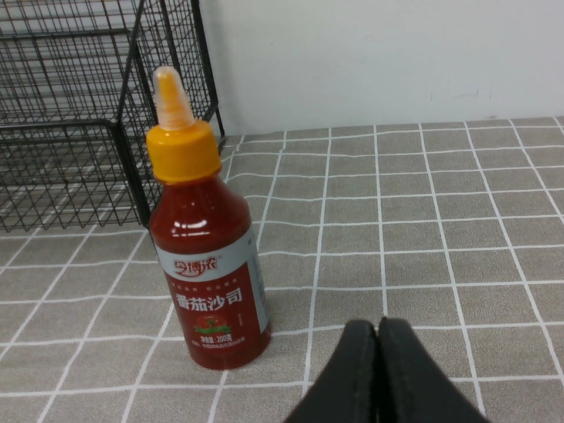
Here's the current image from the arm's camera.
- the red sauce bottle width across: 51 millimetres
